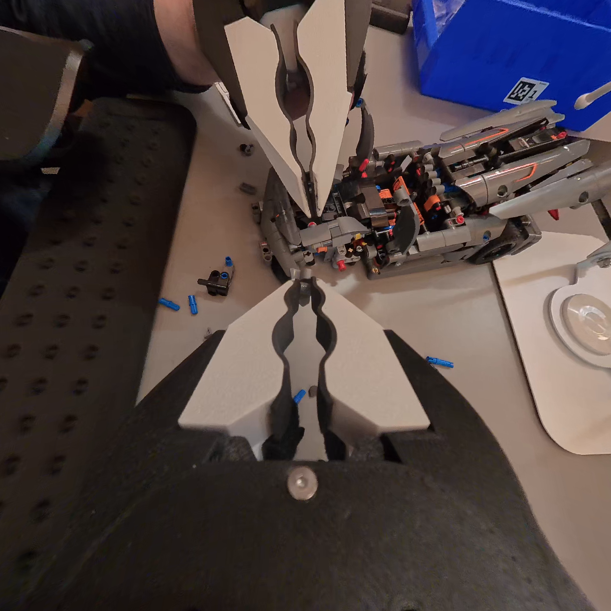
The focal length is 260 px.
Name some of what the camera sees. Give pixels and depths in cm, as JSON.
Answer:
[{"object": "black-and-blue sub-assembly", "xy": [218, 281], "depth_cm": 21.0}, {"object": "blue bin", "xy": [512, 49], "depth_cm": 30.7}, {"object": "dark studded mat", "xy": [66, 297], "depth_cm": 18.3}]

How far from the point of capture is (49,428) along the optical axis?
15.5 centimetres

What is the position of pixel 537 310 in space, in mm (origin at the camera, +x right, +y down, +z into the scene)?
(234, 5, 259)

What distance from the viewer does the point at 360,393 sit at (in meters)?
0.072

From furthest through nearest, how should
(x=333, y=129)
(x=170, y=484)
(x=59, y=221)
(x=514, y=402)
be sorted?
1. (x=514, y=402)
2. (x=59, y=221)
3. (x=333, y=129)
4. (x=170, y=484)

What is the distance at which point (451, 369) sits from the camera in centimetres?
22.7

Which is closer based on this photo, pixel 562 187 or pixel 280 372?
pixel 280 372

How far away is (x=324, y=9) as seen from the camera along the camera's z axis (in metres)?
0.128

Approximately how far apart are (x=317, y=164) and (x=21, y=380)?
22.7 centimetres

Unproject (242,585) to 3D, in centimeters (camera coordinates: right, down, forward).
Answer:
(-0.9, 4.2, 3.8)

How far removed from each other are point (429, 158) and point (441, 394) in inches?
9.79

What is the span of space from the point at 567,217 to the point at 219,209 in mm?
415

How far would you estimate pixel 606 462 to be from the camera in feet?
0.709

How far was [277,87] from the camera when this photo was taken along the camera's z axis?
0.462 ft

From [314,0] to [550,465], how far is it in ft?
1.167

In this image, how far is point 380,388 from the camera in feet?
0.240

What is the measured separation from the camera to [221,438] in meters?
0.061

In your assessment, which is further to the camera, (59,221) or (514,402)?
(514,402)
